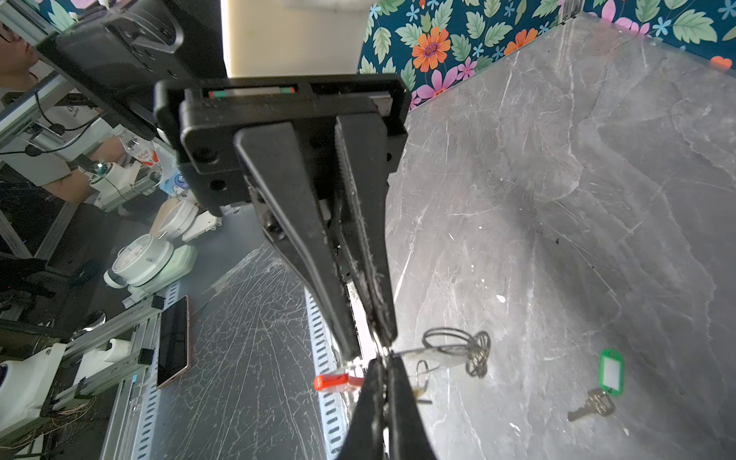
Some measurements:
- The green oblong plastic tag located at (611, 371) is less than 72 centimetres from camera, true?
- Yes.
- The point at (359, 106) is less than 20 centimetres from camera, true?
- Yes.
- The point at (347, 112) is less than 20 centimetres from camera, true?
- Yes.
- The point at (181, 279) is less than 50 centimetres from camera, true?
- No.
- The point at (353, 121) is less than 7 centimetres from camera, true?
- No.
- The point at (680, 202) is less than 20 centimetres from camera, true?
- No.
